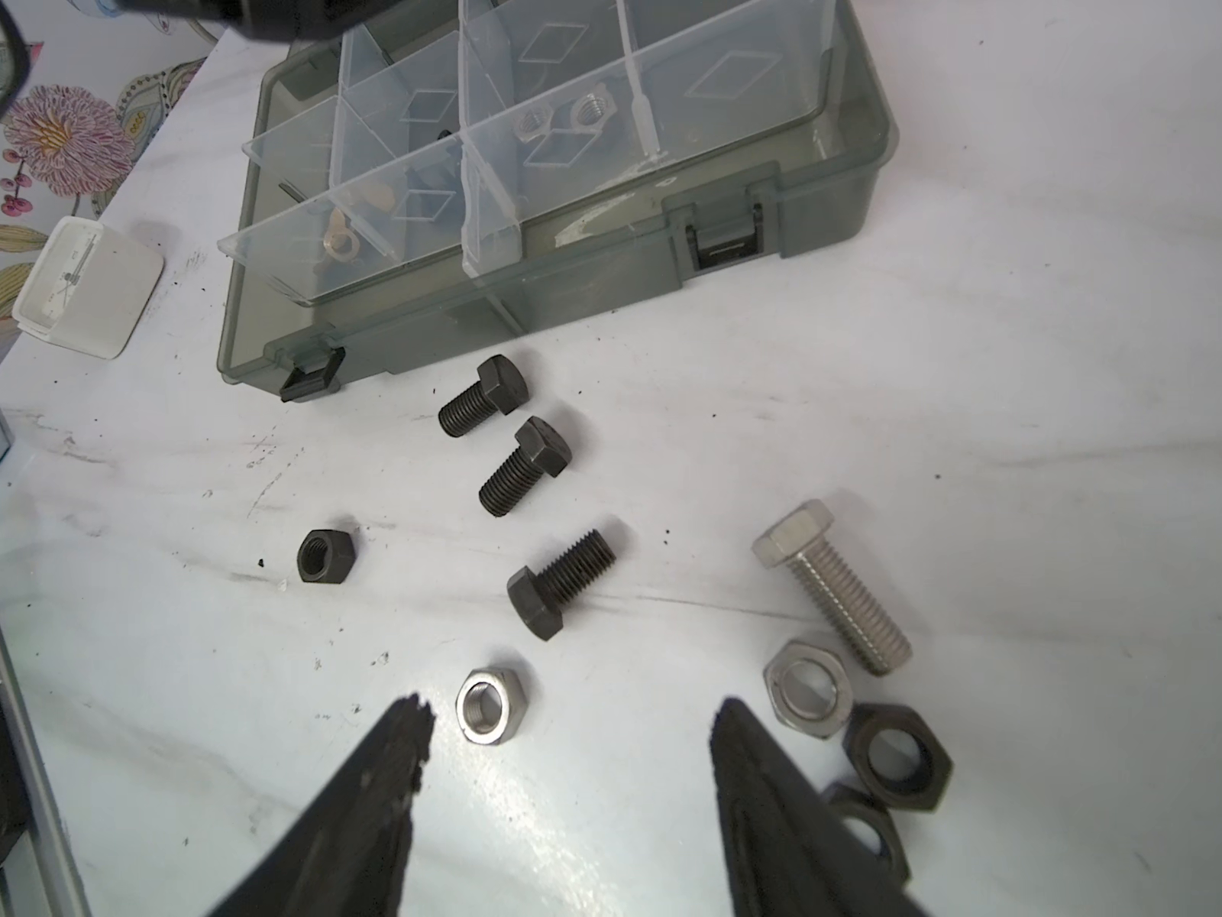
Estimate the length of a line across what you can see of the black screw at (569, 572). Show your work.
Real size ~ 4.0 cm
Opposite edges: (520, 617), (605, 541)
Size in the image = sqrt((605 - 520)**2 + (617 - 541)**2) = 114 px
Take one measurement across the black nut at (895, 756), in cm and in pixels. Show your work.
Real size ~ 2.3 cm
Opposite edges: (861, 780), (931, 731)
Size in the image = sqrt((931 - 861)**2 + (780 - 731)**2) = 85 px
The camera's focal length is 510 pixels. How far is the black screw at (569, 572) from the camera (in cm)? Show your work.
Depth = focal length * real size / size in the image = 510 * 4.0 / 114 = 17.9 cm
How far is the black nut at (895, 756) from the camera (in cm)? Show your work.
Depth = focal length * real size / size in the image = 510 * 2.3 / 85 = 13.8 cm
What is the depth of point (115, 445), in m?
0.36
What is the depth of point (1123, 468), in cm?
15.3
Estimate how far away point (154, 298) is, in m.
0.39
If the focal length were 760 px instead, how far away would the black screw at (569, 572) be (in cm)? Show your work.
Depth = focal length * real size / size in the image = 760 * 4.0 / 114 = 26.7 cm
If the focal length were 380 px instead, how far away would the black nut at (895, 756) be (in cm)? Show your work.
Depth = focal length * real size / size in the image = 380 * 2.3 / 85 = 10.3 cm
